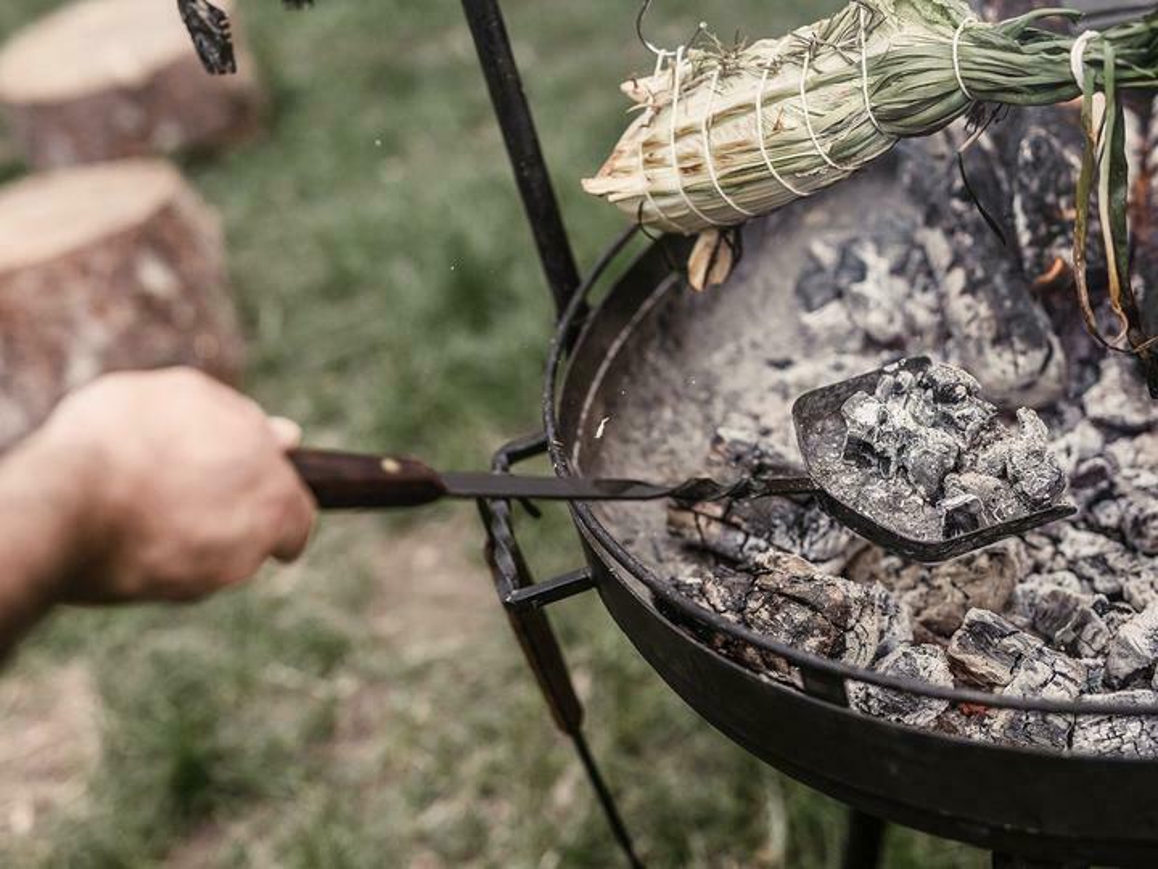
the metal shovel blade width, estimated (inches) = 4.2
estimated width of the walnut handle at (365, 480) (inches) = 0.9
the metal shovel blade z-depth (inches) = 32.8
